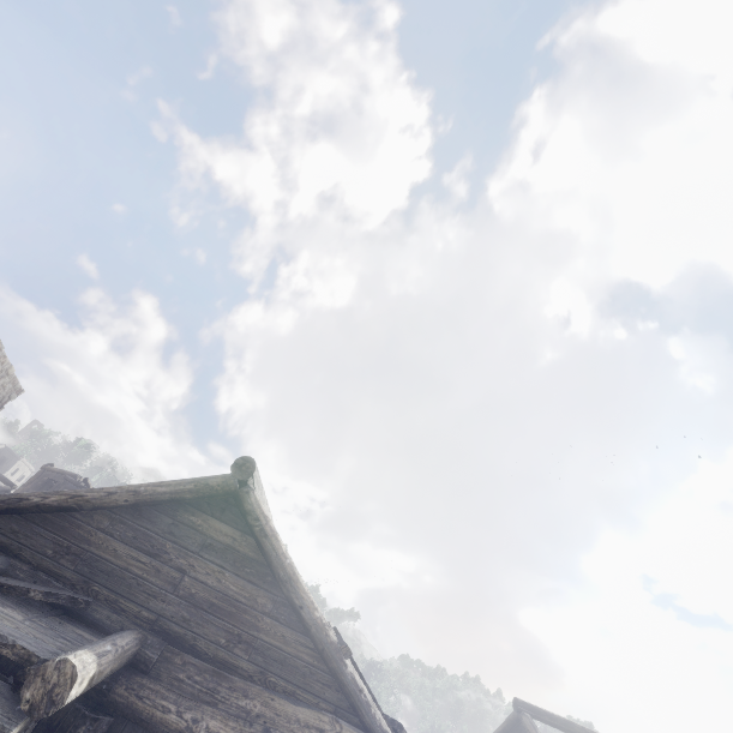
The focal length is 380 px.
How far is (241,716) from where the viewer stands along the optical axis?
5.27 meters

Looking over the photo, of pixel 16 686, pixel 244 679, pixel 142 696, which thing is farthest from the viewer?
pixel 244 679

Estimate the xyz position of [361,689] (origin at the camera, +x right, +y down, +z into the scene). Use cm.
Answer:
(-8, 499, 581)

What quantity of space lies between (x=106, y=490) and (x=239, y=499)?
2.15 meters

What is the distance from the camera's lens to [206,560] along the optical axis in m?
6.30

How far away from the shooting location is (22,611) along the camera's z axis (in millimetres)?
4770

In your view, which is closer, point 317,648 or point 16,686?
point 16,686

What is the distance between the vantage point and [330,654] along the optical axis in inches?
233

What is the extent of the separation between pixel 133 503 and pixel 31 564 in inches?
58.5

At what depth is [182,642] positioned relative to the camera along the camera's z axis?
5692 millimetres

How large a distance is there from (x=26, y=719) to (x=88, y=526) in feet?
10.6

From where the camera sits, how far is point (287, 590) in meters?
6.24

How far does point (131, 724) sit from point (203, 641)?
44.0 inches

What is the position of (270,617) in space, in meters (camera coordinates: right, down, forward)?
(-1.53, 4.03, 6.08)

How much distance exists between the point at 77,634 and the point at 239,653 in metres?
2.17

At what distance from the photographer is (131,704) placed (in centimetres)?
504

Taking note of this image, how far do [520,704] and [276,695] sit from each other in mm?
14344

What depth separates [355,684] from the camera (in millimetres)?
5804

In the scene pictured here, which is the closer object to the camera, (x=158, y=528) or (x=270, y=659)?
(x=270, y=659)

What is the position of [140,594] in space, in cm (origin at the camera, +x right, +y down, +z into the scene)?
(-347, 354, 589)

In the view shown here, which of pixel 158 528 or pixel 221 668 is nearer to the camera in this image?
pixel 221 668

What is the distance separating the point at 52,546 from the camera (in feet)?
19.6

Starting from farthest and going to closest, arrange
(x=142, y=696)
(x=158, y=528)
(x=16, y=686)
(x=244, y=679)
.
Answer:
(x=158, y=528) > (x=244, y=679) > (x=142, y=696) > (x=16, y=686)
